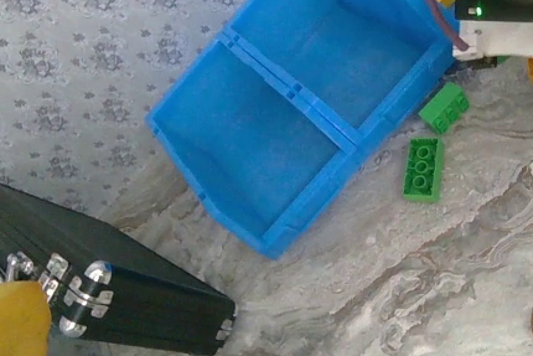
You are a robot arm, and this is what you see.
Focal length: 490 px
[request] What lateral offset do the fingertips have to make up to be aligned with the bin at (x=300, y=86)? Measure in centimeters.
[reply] Right by 1.4 cm
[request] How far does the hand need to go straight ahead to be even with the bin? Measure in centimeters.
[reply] 41.1 cm
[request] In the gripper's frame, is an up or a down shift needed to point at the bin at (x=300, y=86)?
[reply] Down
